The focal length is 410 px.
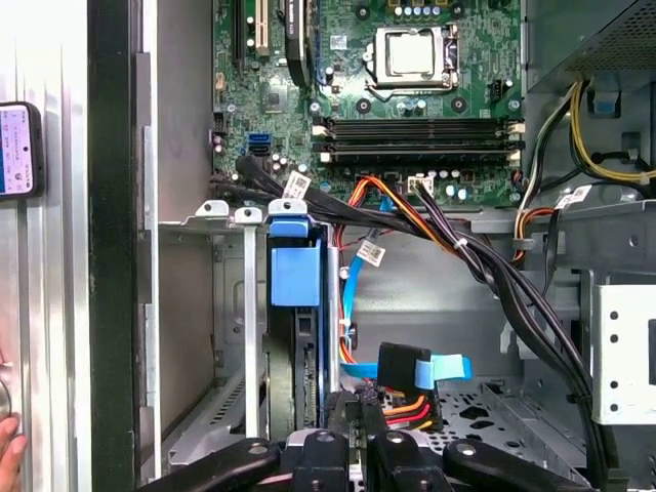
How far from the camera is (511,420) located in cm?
26.3

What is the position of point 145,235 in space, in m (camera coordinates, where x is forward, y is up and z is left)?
(0.172, 0.007, 0.078)

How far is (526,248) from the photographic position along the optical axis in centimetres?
28.8

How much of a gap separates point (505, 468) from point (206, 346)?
0.812 feet

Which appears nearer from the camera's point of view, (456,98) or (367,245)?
(367,245)

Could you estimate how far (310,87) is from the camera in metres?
0.31

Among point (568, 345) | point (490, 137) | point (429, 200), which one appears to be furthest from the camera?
point (490, 137)

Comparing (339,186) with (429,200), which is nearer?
(429,200)

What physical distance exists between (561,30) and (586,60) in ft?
0.09

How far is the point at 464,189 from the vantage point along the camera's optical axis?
318 mm

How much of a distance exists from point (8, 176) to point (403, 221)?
0.32 metres

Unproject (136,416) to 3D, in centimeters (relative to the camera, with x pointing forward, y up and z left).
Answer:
(16.9, -7.0, 8.1)

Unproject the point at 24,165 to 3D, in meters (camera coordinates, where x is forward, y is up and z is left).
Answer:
(0.332, 0.070, 0.252)

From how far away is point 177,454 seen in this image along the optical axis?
194mm

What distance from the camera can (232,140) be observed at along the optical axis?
32.2cm

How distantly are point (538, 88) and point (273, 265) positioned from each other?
27.2cm

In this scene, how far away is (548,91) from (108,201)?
329 millimetres

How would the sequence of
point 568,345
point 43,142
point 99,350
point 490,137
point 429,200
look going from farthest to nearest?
point 43,142
point 490,137
point 429,200
point 568,345
point 99,350

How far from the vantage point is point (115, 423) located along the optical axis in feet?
0.55

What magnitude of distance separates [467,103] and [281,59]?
0.496 ft

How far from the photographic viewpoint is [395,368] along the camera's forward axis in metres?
0.13

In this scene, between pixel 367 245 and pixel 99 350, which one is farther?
pixel 367 245

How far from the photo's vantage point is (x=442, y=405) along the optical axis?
0.30m
